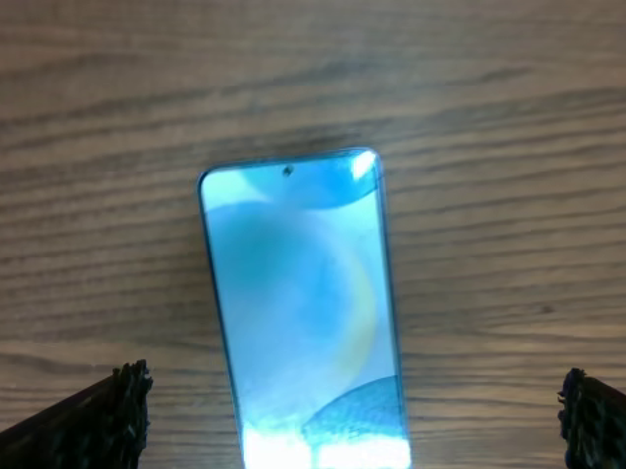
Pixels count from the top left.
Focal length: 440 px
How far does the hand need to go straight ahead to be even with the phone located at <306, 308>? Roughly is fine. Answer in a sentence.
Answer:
That'd be 9 cm.
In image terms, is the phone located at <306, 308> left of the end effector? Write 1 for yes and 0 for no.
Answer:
1
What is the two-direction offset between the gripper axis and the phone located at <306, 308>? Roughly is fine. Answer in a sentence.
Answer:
Move the gripper 2 cm left and 4 cm down.
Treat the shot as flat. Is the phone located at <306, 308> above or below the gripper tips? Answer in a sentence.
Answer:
The phone located at <306, 308> appears above the gripper tips in the shot.
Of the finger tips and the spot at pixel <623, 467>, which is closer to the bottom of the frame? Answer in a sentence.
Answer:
The spot at pixel <623, 467> is closer to the bottom edge than the finger tips.
